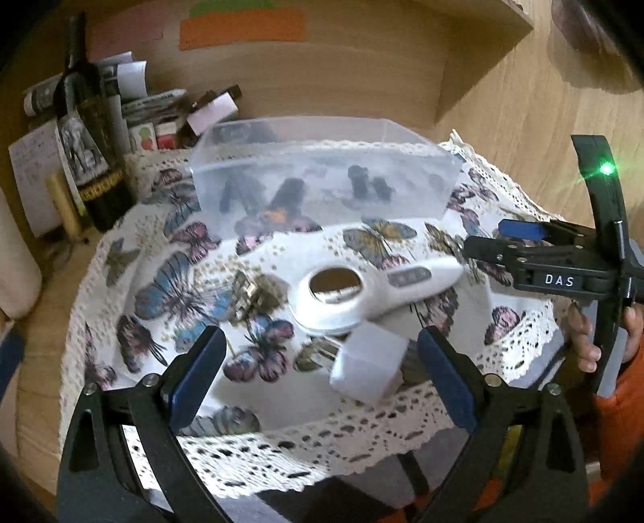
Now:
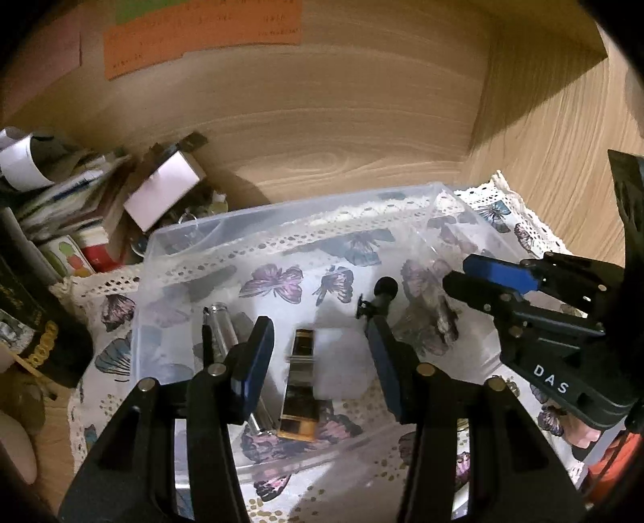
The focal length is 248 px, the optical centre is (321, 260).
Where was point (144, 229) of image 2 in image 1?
[197, 134]
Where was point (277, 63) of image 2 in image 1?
[288, 52]
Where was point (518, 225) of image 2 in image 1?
[472, 169]
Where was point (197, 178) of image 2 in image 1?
[236, 108]
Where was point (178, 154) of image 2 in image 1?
[226, 93]
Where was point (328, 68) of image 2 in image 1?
[321, 56]
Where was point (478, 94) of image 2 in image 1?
[440, 76]
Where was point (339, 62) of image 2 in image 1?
[329, 53]
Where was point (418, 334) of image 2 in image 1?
hidden
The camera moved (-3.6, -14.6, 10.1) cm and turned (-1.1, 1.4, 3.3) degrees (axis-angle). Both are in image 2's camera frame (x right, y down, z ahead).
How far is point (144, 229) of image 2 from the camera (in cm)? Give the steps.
In image 1: (197, 134)
Lens distortion: too large to triangulate
Estimated depth: about 17.9 cm
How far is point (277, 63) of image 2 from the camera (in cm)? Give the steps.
In image 1: (288, 52)
Lens distortion: too large to triangulate
Estimated depth: about 19.3 cm
